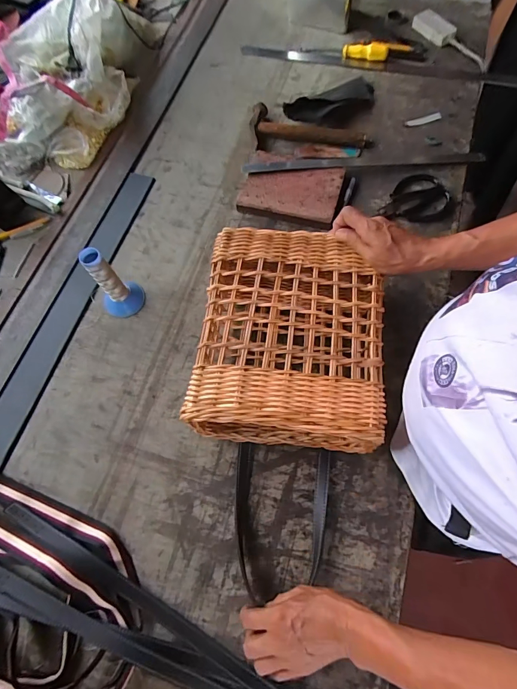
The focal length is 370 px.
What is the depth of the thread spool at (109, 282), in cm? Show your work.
Edge pixels: (78, 255), (142, 309)
True size across the view: about 13.1 cm
Size in the image = sqrt((142 - 78)^2 + (309 - 255)^2) = 84 px
Distance from the camera = focal length * true size / size in the image = 370 * 13.1 / 84 = 57.7 cm
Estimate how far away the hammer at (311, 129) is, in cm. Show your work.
Edge pixels: (253, 110), (372, 145)
True size across the view: about 25.1 cm
Size in the image = sqrt((372 - 253)^2 + (145 - 110)^2) = 124 px
Distance from the camera = focal length * true size / size in the image = 370 * 25.1 / 124 = 74.9 cm
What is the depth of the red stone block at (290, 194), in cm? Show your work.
Edge pixels: (239, 189), (342, 200)
True size across the view: about 19.7 cm
Size in the image = sqrt((342 - 239)^2 + (200 - 189)^2) = 104 px
Distance from the camera = focal length * true size / size in the image = 370 * 19.7 / 104 = 70.1 cm
